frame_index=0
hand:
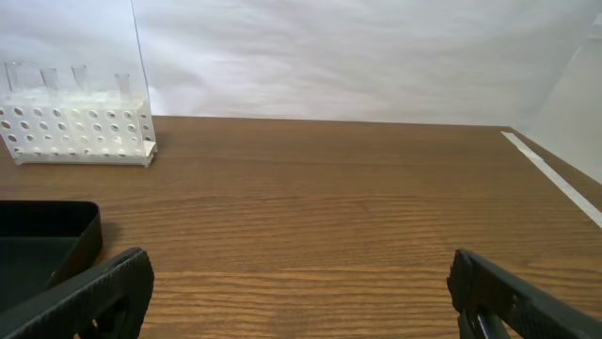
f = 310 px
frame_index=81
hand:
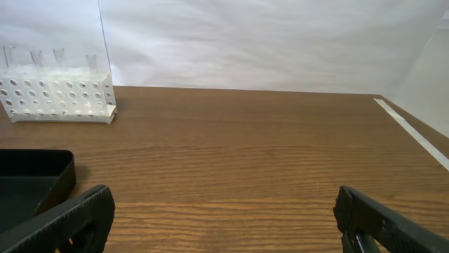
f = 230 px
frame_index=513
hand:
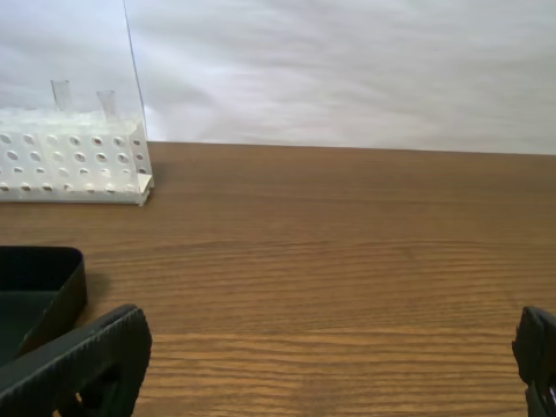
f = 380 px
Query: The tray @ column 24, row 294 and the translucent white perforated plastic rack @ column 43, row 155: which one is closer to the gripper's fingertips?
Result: tray
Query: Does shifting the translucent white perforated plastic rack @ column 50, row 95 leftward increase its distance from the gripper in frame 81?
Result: Yes
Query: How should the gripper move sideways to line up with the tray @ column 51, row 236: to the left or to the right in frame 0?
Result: left
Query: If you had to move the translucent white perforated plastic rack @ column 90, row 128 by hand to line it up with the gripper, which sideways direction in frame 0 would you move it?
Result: right
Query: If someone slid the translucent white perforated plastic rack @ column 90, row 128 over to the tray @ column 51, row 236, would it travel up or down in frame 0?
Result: down
